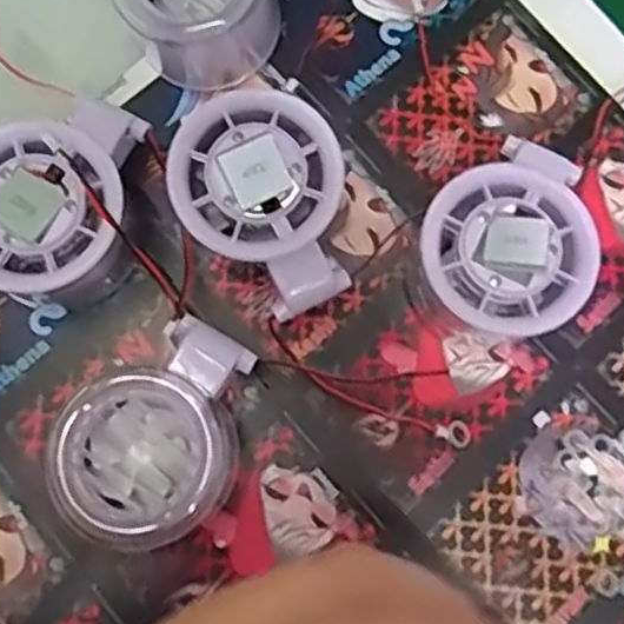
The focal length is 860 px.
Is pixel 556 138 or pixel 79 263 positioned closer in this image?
pixel 79 263

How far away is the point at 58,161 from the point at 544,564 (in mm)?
228

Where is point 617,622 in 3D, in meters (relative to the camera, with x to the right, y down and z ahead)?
(0.110, 0.111, 0.324)

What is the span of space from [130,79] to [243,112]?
81mm

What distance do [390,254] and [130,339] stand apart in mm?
108

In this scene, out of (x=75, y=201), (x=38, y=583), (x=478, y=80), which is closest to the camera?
(x=75, y=201)

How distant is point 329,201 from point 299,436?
94 millimetres

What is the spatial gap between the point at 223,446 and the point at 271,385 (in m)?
0.029

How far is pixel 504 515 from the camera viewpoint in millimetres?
330

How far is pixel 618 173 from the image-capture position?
1.154 feet

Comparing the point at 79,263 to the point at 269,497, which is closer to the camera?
the point at 79,263

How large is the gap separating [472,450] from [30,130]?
0.200m

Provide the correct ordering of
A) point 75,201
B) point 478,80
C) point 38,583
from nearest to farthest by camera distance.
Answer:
point 75,201
point 38,583
point 478,80

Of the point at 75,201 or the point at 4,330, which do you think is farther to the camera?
the point at 4,330

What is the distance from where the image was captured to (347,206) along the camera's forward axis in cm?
34.6

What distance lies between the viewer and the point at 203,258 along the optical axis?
1.108ft

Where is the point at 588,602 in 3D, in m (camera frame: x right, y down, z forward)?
(0.100, 0.104, 0.325)

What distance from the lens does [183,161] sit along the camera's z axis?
290 millimetres

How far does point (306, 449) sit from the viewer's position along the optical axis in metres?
0.333

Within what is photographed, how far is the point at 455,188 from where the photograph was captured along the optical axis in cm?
29.4

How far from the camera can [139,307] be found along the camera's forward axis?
33.8cm

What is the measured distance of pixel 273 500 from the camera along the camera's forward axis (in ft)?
1.079

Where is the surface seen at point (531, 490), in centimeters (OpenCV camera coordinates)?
(8.2, 6.6, 33.1)
